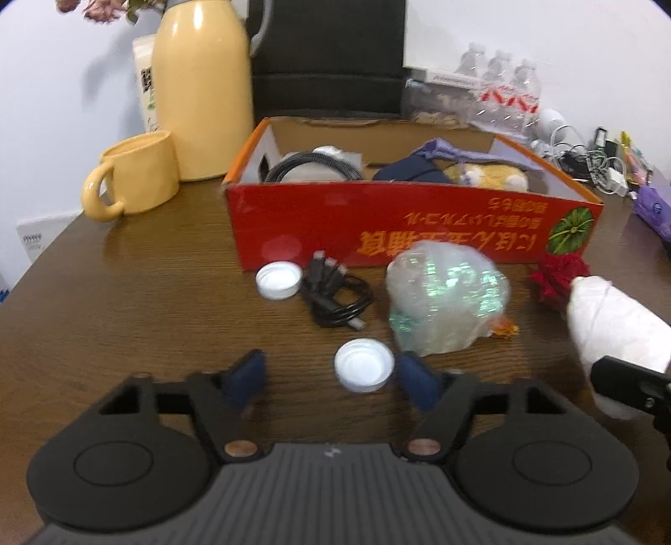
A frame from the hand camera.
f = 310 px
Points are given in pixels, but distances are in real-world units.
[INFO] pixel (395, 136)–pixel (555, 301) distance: 287mm.
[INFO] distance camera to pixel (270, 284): 202mm.
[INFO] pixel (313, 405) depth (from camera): 147mm.
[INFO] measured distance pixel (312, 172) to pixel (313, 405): 211mm.
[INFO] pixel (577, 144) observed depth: 513mm.
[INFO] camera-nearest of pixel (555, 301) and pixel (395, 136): Pixel (555, 301).
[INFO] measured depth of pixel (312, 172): 281mm.
